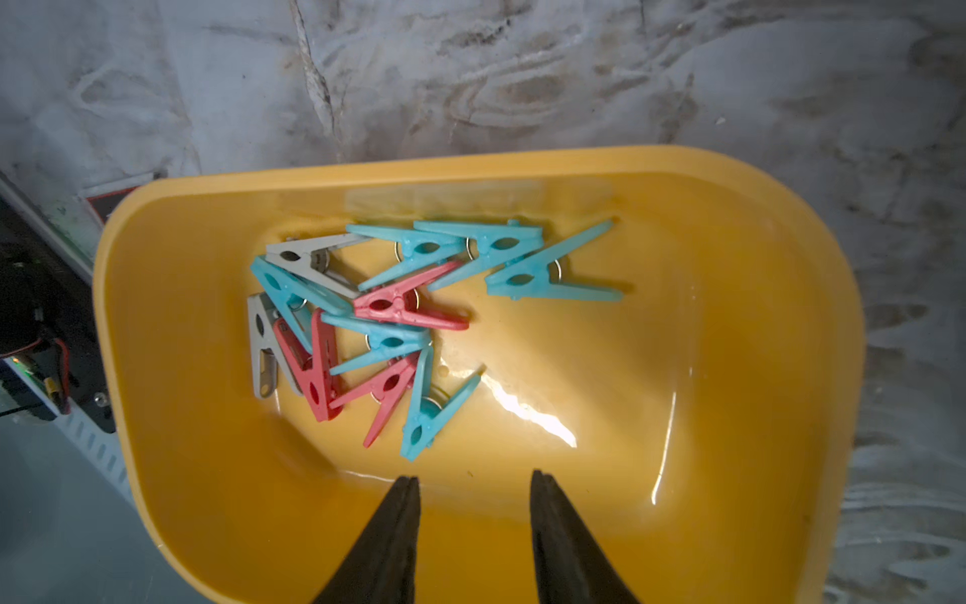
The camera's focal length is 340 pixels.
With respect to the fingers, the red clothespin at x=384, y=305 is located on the left.
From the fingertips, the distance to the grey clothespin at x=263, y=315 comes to fourteen centimetres.
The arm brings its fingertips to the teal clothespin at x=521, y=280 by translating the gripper two centimetres right, three centimetres up and seven centimetres forward.
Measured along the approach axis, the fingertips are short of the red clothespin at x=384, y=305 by eight centimetres.
